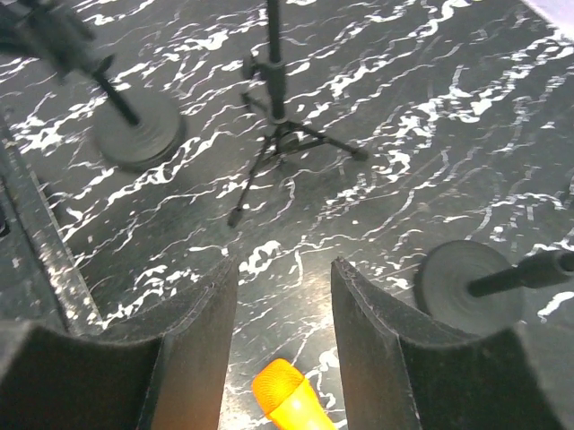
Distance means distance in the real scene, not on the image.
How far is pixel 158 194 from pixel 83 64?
162mm

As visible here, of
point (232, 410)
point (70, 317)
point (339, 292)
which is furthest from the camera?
point (70, 317)

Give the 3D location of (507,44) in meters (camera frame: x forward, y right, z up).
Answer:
(0.484, 0.306, 0.243)

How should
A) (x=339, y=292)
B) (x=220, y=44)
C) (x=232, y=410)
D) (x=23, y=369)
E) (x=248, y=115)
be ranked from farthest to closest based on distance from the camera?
(x=220, y=44) > (x=248, y=115) > (x=232, y=410) > (x=339, y=292) > (x=23, y=369)

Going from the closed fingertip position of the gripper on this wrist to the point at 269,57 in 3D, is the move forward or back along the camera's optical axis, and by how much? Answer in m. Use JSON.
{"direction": "forward", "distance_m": 0.126}

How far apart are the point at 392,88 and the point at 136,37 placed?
36.6 cm

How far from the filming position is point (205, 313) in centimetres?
9.2

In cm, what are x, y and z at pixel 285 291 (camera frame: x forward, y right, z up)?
(37.7, -0.2, -7.8)

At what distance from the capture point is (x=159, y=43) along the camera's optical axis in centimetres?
49.2

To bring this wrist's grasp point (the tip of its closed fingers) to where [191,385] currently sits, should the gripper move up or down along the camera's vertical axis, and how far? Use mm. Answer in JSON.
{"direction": "down", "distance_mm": 18}

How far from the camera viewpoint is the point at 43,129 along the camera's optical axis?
0.448 metres

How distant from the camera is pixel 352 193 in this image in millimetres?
413

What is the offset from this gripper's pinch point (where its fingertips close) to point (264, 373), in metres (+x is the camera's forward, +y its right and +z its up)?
(0.175, -0.020, -0.123)

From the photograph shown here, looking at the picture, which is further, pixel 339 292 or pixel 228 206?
pixel 228 206

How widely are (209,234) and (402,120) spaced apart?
27.8 cm

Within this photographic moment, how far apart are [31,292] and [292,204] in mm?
306

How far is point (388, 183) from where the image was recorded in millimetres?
417

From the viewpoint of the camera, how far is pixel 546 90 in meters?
0.458

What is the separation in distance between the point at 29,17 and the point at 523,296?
50.8 centimetres

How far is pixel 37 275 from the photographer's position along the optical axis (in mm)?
391

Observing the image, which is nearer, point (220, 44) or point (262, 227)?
point (262, 227)

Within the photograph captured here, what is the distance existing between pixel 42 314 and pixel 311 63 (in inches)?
17.55

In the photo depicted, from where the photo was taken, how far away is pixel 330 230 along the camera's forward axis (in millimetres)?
399

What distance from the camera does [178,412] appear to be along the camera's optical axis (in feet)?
0.233

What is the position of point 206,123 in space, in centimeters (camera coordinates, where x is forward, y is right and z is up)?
(44.8, -10.3, 12.2)

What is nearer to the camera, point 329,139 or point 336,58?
point 329,139

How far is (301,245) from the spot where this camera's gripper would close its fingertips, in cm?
24.5
